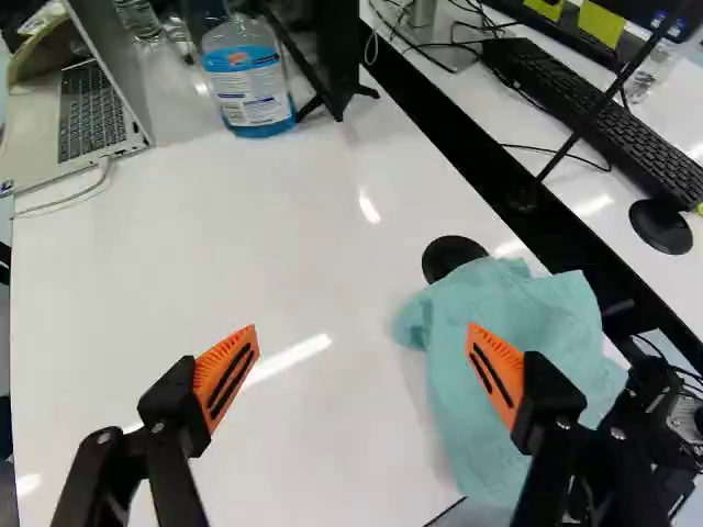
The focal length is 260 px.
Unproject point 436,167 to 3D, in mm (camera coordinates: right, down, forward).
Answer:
(112, -156, 385)

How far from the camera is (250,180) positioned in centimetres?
37.2

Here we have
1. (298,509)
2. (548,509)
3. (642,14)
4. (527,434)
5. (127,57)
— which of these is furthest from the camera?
(127,57)

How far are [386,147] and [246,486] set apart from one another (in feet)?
1.44

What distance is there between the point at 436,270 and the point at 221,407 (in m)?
0.25

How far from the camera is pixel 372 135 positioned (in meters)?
0.41

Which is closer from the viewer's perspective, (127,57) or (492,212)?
(492,212)

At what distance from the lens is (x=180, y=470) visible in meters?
0.09

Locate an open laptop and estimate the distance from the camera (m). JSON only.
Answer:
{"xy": [99, 111], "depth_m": 0.413}

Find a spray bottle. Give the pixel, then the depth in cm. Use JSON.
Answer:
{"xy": [249, 81], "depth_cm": 33.5}

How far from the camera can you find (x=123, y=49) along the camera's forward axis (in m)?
0.41

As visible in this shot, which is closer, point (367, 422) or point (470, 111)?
point (367, 422)

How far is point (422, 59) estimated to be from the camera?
1.604 feet

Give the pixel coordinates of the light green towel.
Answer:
(499, 331)

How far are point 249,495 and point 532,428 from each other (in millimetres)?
235

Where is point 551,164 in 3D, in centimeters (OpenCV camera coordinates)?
(24.2, -13.9, 32.7)

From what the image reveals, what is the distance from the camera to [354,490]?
223mm

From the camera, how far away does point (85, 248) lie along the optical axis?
0.32m

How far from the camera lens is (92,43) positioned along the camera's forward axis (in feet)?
0.90

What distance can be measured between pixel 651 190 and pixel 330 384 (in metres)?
0.50
